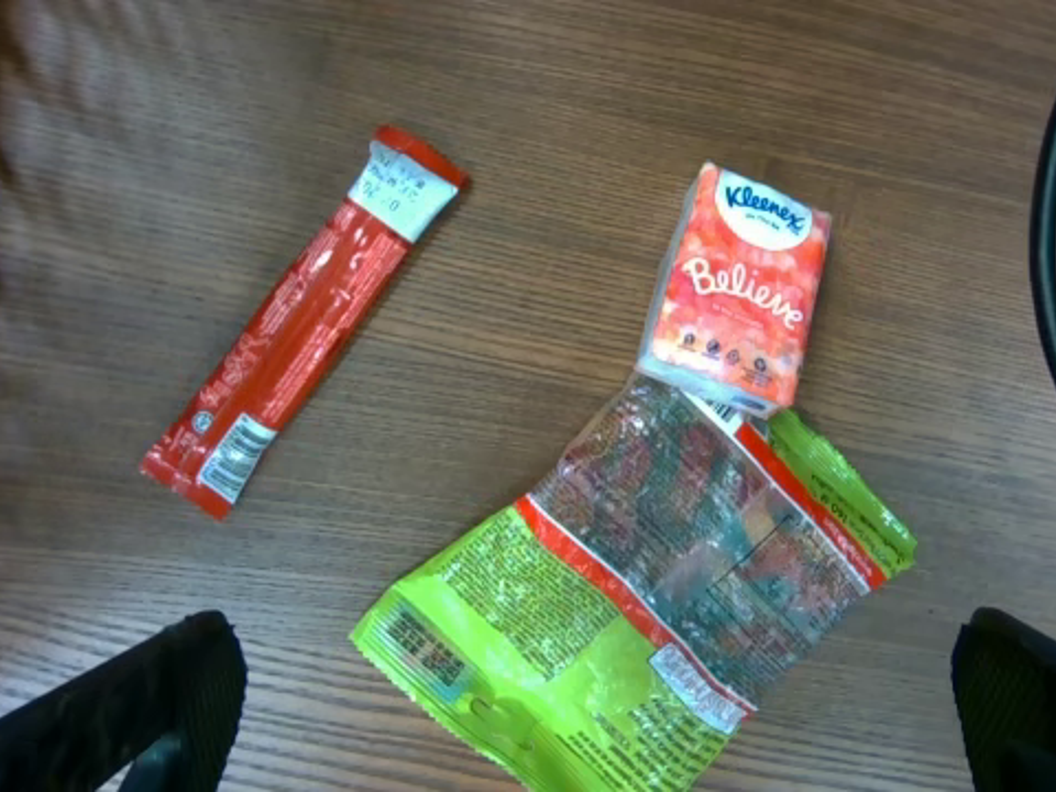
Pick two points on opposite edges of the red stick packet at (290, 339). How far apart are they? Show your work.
Actual span ≈ 15.1 cm
Endpoints: (181, 493), (427, 148)
Span in the image = √((427 - 181)² + (493 - 148)²) = 424 px
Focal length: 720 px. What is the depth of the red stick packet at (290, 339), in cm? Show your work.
Depth = focal length · actual span / span in the image = 720 · 15.1 / 424 = 25.6 cm
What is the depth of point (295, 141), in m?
0.25
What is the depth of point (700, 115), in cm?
26.6
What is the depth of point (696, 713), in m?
0.27
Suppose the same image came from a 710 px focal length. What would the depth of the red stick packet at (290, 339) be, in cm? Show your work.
Depth = focal length · actual span / span in the image = 710 · 15.1 / 424 = 25.3 cm
